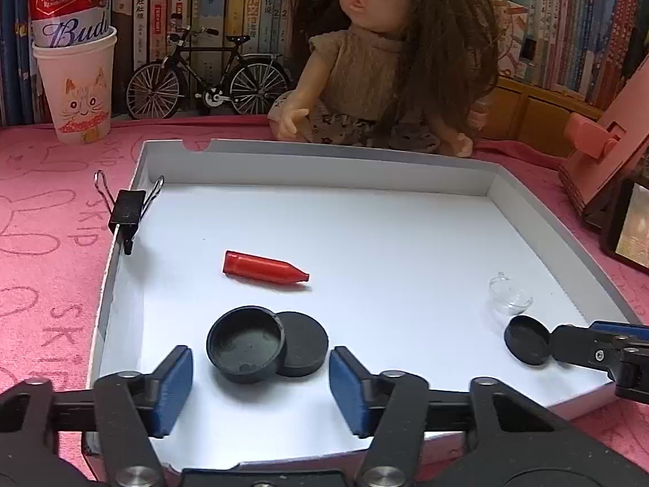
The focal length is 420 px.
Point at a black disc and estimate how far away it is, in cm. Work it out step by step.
Position in the image: (305, 343)
Edge pixels: (284, 344), (329, 344)
Apparent size = 329 - 284 = 45 px
True size ≈ 2.0 cm
Depth = focal length · true size / apparent size = 420 · 2.0 / 45 = 18.7 cm
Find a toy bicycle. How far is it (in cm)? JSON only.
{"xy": [209, 77], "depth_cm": 41.1}
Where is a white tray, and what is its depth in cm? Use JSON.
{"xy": [379, 168], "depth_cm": 31.8}
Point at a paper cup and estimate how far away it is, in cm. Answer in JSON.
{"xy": [76, 93], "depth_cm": 32.0}
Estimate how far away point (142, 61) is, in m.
0.40
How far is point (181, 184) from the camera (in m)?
0.30
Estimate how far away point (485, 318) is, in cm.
22.4
